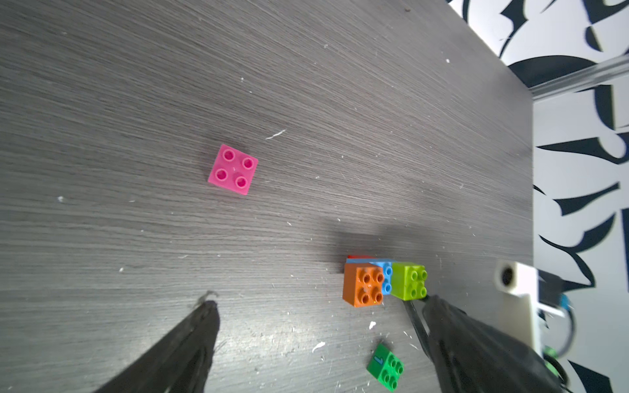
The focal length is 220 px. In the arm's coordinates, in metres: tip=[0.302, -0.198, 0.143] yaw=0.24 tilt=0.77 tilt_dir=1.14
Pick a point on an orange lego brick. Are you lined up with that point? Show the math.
Orange lego brick: pixel (363, 281)
Going straight down, the gripper lands at: (249, 261)
Offset right in the picture ≈ 0.089 m
Offset up in the picture ≈ -0.018 m
Picture right, in the arm's axes = (cos(yaw), sin(yaw)) = (cos(0.24), sin(0.24)) = (0.971, 0.238)
Picture up, in the arm's axes = (-sin(yaw), cos(yaw)) = (-0.238, 0.971)
Move = offset right × picture right + offset up × picture up = 0.089 × (0.971, 0.238) + (-0.018) × (-0.238, 0.971) = (0.091, 0.004) m
New position = tip + move = (0.302, -0.198) + (0.091, 0.004) = (0.393, -0.194) m
Length of the move = √(0.091² + 0.004²) = 0.091 m
Lined up (within 0.02 m)? 0.091 ≥ 0.02, so no
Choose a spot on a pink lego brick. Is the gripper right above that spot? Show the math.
Pink lego brick: pixel (234, 167)
Going straight down, the gripper lands at: (249, 261)
Offset right in the picture ≈ -0.019 m
Offset up in the picture ≈ 0.078 m
Picture right, in the arm's axes = (cos(yaw), sin(yaw)) = (cos(0.24), sin(0.24)) = (0.971, 0.238)
Picture up, in the arm's axes = (-sin(yaw), cos(yaw)) = (-0.238, 0.971)
Move = offset right × picture right + offset up × picture up = -0.019 × (0.971, 0.238) + 0.078 × (-0.238, 0.971) = (-0.037, 0.071) m
New position = tip + move = (0.302, -0.198) + (-0.037, 0.071) = (0.265, -0.127) m
Length of the move = √((-0.037)² + 0.071²) = 0.080 m
Lined up (within 0.02 m)? 0.080 ≥ 0.02, so no
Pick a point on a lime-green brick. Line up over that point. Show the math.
Lime-green brick: pixel (409, 276)
Going straight down, the gripper lands at: (249, 261)
Offset right in the picture ≈ 0.152 m
Offset up in the picture ≈ -0.022 m
Picture right, in the arm's axes = (cos(yaw), sin(yaw)) = (cos(0.24), sin(0.24)) = (0.971, 0.238)
Picture up, in the arm's axes = (-sin(yaw), cos(yaw)) = (-0.238, 0.971)
Move = offset right × picture right + offset up × picture up = 0.152 × (0.971, 0.238) + (-0.022) × (-0.238, 0.971) = (0.153, 0.015) m
New position = tip + move = (0.302, -0.198) + (0.153, 0.015) = (0.455, -0.183) m
Length of the move = √(0.153² + 0.015²) = 0.154 m
Lined up before the move (within 0.02 m)? 0.154 ≥ 0.02, so no
